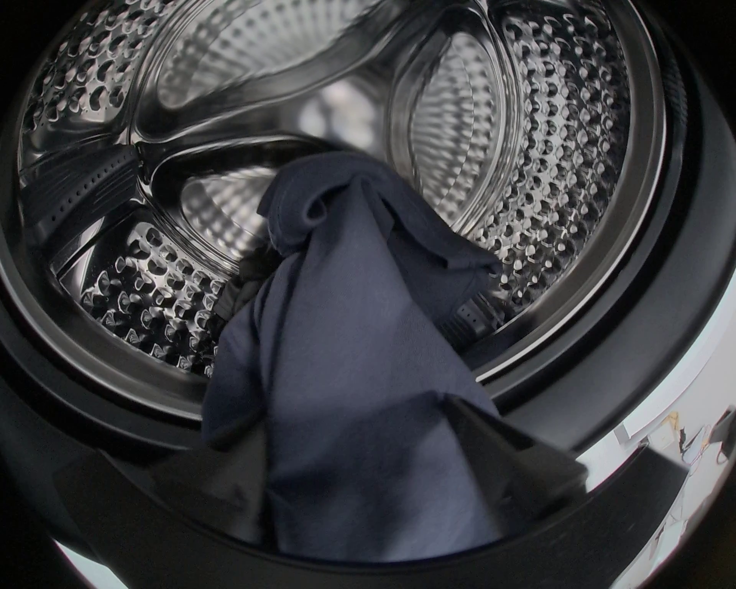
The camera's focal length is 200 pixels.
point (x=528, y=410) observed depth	9 centimeters
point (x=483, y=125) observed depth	19 centimeters
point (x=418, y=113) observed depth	17 centimeters
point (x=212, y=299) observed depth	21 centimeters
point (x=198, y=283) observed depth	20 centimeters
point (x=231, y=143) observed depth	15 centimeters
